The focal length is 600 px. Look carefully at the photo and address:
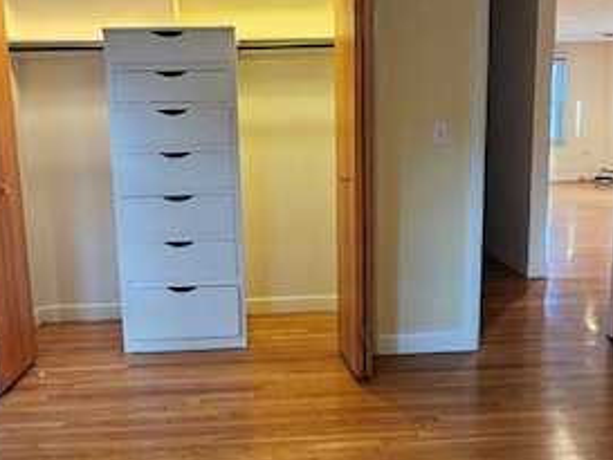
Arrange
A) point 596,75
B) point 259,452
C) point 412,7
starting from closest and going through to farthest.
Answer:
point 259,452
point 412,7
point 596,75

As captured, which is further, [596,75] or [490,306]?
[596,75]

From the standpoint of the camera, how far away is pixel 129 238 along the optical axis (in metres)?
3.03

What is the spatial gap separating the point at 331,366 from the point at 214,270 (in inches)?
30.3

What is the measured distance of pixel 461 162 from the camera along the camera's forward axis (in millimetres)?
2934

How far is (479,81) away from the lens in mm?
2865

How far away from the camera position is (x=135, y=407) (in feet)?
8.36

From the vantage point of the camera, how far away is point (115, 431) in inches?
92.7

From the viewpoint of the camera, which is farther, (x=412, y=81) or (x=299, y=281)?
(x=299, y=281)

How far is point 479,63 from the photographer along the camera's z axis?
9.33ft

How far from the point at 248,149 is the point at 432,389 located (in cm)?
168

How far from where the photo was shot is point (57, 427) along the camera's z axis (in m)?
2.39

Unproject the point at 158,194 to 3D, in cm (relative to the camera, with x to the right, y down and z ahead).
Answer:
(-75, -19, 299)

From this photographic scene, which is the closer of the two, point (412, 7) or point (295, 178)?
point (412, 7)

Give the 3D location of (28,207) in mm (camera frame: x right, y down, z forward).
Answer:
(-1625, -141, 3435)

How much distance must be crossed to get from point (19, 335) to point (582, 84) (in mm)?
9403

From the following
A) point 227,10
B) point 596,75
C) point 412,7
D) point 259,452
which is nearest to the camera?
point 259,452

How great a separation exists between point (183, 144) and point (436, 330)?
1.59 meters

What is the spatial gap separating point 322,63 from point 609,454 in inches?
93.8

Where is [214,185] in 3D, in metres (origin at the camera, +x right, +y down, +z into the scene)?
(-0.47, -0.24, 3.00)

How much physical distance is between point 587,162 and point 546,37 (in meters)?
6.26

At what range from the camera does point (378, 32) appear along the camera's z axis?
2.77m

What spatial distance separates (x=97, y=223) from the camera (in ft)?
11.5
